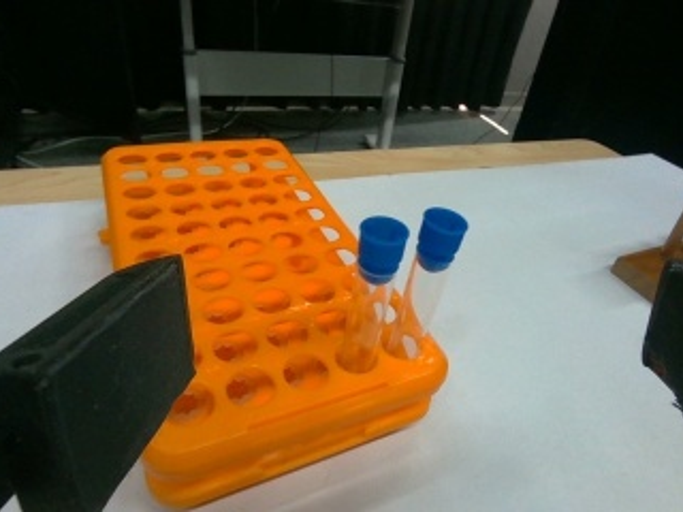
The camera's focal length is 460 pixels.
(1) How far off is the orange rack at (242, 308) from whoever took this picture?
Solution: 21.4 cm.
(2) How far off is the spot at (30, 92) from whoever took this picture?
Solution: 171.2 cm.
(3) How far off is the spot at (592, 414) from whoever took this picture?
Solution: 24.2 cm.
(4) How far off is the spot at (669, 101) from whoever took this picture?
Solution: 109.2 cm.
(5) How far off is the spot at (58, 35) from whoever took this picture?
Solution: 148.7 cm.
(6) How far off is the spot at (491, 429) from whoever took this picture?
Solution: 22.9 cm.
